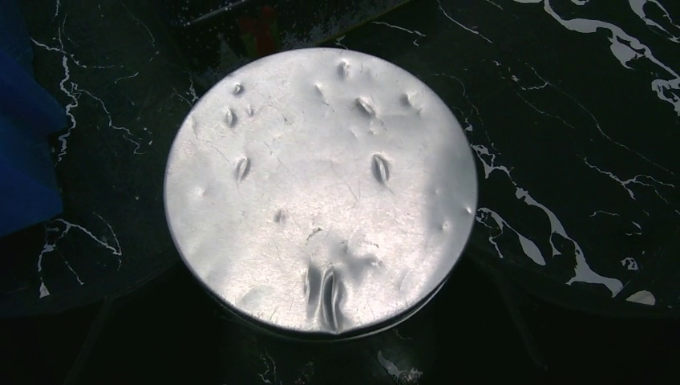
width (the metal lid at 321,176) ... 0.08 m
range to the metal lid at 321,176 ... 0.09 m
